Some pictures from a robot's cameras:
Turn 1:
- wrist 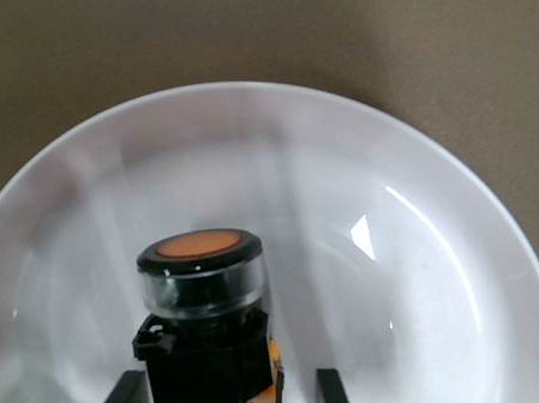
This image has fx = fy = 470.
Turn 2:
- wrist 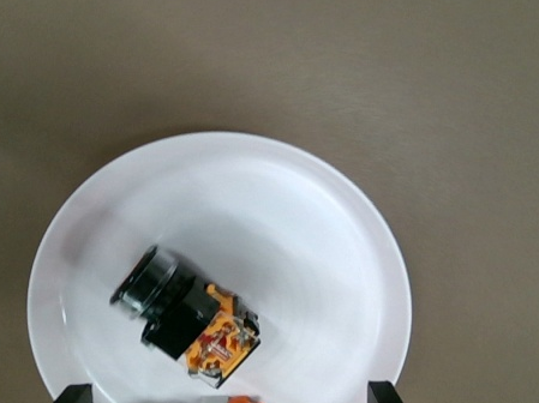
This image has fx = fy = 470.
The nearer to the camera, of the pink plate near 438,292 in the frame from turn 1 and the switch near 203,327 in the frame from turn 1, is the switch.
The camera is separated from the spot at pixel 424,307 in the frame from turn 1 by 14.4 centimetres.
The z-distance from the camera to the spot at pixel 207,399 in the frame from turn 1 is 12.2 centimetres.
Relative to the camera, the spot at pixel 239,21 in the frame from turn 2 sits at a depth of 21.6 centimetres.
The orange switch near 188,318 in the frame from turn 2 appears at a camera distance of 20.6 centimetres.
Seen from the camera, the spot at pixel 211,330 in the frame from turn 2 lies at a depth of 21.0 centimetres.
